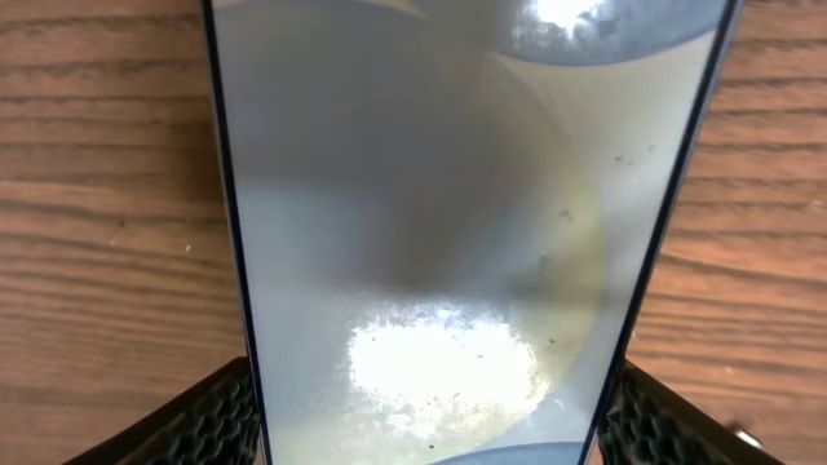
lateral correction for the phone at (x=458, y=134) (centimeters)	right by 0.8
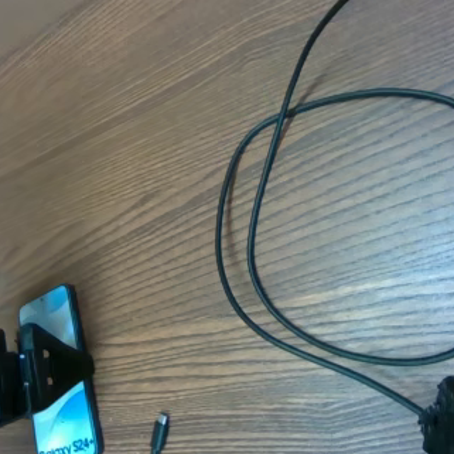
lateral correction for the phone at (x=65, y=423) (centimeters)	left by 13.2
